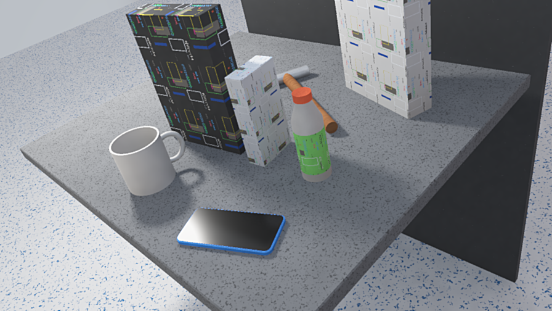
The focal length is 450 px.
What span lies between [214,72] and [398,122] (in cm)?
35.2

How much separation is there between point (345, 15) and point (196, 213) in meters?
0.474

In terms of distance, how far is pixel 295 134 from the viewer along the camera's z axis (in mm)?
711

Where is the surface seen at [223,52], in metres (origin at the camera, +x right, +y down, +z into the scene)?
(-0.089, -0.175, 0.773)

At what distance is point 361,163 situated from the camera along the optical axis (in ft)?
2.517

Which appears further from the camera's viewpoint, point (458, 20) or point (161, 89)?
point (458, 20)

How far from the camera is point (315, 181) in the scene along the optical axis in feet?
2.459

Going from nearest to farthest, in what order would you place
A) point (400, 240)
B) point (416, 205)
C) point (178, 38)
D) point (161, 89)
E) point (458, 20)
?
point (416, 205) < point (178, 38) < point (161, 89) < point (458, 20) < point (400, 240)

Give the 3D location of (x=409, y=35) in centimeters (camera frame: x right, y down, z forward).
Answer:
(22.4, -20.1, 75.8)

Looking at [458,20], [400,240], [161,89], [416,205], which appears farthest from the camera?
[400,240]

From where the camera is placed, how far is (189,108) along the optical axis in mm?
874

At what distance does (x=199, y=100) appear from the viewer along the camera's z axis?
2.759 feet

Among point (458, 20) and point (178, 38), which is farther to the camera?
point (458, 20)

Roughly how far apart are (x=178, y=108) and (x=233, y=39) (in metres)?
0.581

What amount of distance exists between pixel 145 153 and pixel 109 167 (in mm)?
190

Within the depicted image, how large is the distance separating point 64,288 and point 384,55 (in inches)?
55.61

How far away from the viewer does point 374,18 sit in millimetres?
805

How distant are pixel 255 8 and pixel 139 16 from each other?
678 millimetres

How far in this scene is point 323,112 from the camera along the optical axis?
88.0cm

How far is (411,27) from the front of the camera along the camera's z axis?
75.2cm

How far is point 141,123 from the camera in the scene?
106.3cm

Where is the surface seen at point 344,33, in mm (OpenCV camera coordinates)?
(137, -247, 913)

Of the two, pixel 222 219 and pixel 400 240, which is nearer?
pixel 222 219
